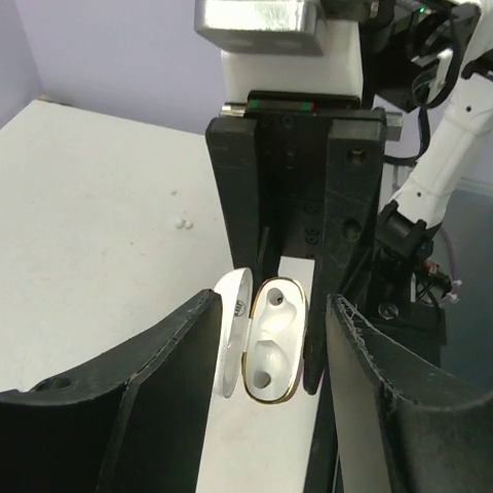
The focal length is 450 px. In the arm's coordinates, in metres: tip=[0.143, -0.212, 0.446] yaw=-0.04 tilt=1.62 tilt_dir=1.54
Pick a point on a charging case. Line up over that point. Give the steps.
Charging case: at (262, 334)
Where the gripper would land: (260, 365)
Offset right in the image ≈ 0.000 m
Offset up in the image ≈ 0.011 m
Image right, in the arm's axes = (cos(yaw), sin(yaw)) = (cos(-0.04), sin(-0.04)) = (0.999, -0.040)
Image up, in the arm's axes = (-sin(yaw), cos(yaw)) = (0.040, 0.999)
Move = offset right × image right + offset up × image up = 0.000 × (0.999, -0.040) + 0.011 × (0.040, 0.999) = (0.000, 0.011) m
Target = tip + move = (0.143, -0.212) + (0.000, 0.011) = (0.143, -0.201) m
Distance to move = √(0.000² + 0.011²) = 0.011 m
Lined up before moving (within 0.02 m)? 0.011 < 0.02, so yes
